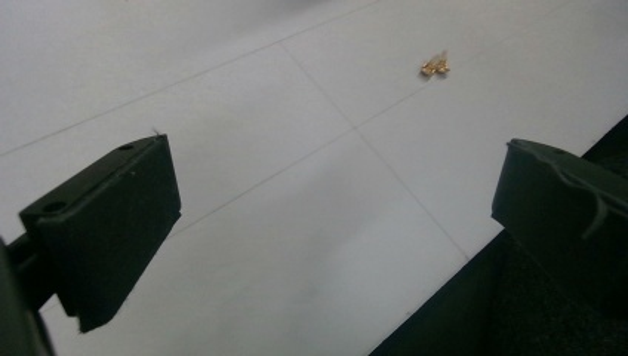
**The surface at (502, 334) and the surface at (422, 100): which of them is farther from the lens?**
The more distant is the surface at (422, 100).

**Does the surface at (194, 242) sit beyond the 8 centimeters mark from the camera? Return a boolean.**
True

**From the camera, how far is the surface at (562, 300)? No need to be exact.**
Roughly 18 centimeters.

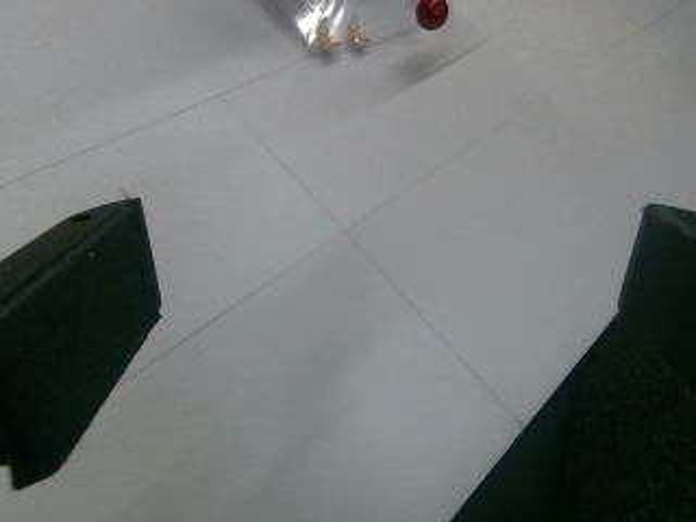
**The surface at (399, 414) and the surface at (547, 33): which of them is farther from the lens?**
The more distant is the surface at (547, 33).

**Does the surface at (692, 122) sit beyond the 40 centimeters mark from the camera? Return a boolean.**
False

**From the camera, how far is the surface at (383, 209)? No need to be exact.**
Roughly 22 centimeters.

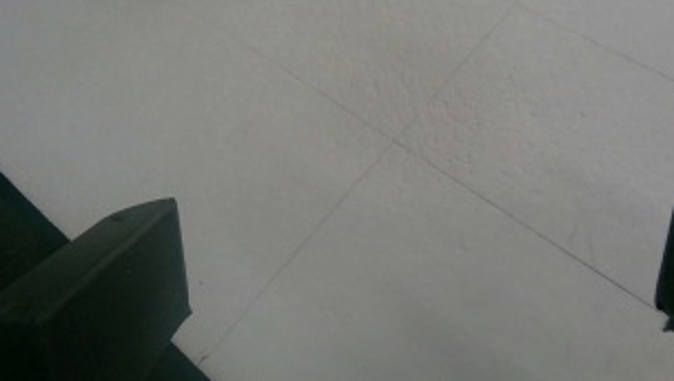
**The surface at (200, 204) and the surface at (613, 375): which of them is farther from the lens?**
The more distant is the surface at (200, 204).

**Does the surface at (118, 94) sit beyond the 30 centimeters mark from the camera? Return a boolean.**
False

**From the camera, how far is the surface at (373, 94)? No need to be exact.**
Roughly 20 centimeters.

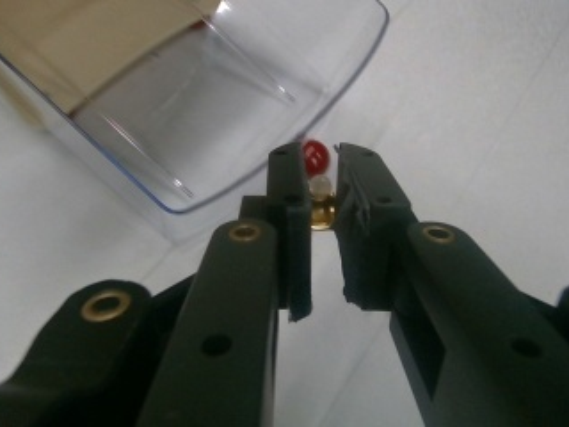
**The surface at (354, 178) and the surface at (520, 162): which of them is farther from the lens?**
The more distant is the surface at (520, 162).

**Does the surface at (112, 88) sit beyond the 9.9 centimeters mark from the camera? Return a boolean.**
True

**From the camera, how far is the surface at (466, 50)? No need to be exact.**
Roughly 23 centimeters.

